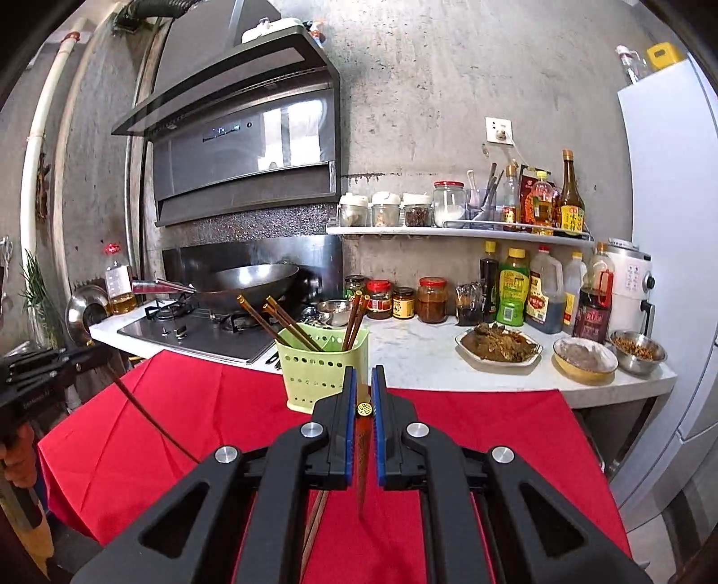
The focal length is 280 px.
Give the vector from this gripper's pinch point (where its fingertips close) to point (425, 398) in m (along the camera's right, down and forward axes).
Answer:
(0.114, 0.129, 0.349)

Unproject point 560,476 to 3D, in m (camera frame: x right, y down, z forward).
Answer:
(0.278, 0.237, 0.258)

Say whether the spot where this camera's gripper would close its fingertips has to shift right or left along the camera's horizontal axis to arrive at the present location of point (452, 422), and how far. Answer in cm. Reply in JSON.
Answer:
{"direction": "right", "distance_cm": 14.6}

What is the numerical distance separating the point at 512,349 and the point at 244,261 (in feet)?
3.12

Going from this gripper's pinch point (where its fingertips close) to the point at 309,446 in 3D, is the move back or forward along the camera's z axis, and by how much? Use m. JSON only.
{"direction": "back", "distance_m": 0.058}

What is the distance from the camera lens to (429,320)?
0.83 meters

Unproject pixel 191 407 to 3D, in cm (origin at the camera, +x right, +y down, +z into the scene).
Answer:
(-33.0, 19.3, 43.4)

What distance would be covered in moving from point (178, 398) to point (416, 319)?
704 mm

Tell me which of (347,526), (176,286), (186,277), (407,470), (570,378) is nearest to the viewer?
(407,470)

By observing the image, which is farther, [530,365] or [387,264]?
[387,264]

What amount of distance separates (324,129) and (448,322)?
2.364 ft

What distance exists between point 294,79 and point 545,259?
0.96m

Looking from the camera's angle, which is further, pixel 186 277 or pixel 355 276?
pixel 186 277

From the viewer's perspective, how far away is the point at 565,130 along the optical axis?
1.941 feet

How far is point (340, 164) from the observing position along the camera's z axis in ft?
2.62

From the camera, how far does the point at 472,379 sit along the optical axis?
20.90 inches

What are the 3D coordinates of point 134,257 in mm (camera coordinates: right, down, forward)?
(-1178, -259, 1055)

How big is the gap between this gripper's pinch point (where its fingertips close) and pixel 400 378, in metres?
0.45

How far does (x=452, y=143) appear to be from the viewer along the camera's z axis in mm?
718

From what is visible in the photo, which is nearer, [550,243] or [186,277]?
[550,243]

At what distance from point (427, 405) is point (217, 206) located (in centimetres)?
98.6

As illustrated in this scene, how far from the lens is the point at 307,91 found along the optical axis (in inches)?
26.73

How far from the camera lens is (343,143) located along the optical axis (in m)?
0.79

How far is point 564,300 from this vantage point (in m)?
0.68

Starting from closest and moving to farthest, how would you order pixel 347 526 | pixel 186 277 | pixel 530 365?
pixel 347 526 → pixel 530 365 → pixel 186 277

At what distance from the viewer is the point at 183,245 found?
1047 mm

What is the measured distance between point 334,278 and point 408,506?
0.77 meters
